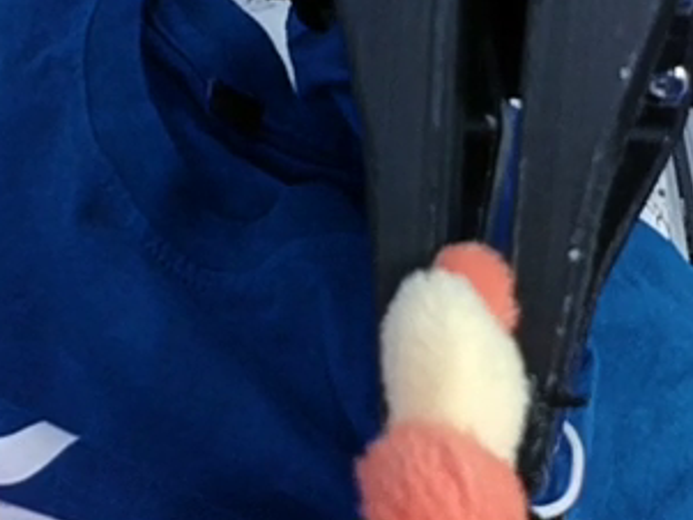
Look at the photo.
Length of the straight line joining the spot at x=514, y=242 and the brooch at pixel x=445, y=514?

roughly 32 millimetres

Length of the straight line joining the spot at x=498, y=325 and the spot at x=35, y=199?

roughly 144 millimetres

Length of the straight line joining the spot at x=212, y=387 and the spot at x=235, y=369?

roughly 7 millimetres

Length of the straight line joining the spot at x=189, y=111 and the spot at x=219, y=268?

roughly 45 millimetres

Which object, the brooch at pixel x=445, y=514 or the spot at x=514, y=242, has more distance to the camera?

The spot at x=514, y=242 is the farther one.

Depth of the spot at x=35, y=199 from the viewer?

That's 176 millimetres.

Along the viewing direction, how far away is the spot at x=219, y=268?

Approximately 183 millimetres.

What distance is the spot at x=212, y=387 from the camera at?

The depth is 170 millimetres.

